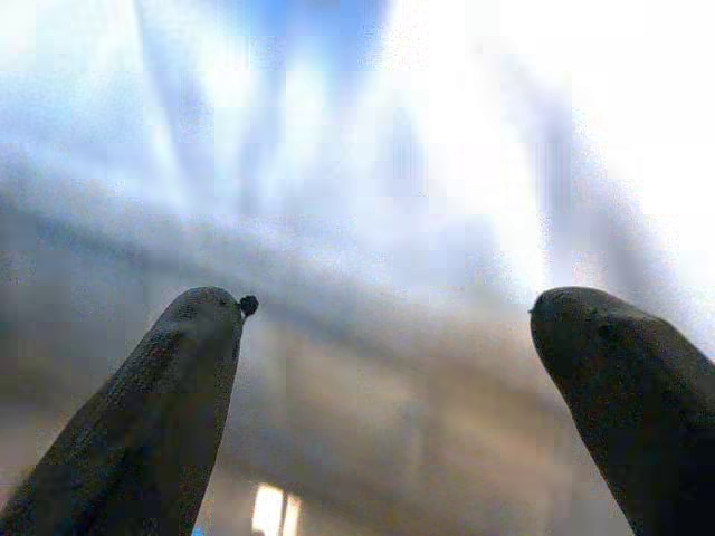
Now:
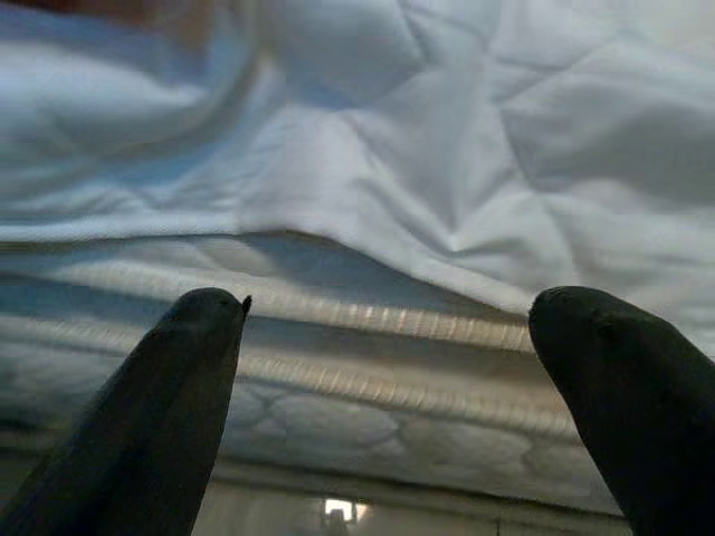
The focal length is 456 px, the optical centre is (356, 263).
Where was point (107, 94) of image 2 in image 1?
out of view
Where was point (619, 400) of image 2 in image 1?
on the gripper
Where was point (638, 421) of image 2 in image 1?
on the gripper
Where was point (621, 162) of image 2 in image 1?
out of view
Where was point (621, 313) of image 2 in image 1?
on the gripper
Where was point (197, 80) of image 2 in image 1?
out of view
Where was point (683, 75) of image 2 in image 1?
out of view
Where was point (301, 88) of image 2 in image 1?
out of view
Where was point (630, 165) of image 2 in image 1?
out of view
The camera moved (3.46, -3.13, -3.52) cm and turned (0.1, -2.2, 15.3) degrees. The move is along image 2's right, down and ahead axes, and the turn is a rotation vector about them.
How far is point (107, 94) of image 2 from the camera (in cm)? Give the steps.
Match in image 1: out of view, so can't triangulate
Depth ≈ 14.5 cm
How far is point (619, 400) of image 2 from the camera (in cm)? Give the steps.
Match in image 1: it moves with the camera, so can't triangulate
Depth ≈ 7.2 cm
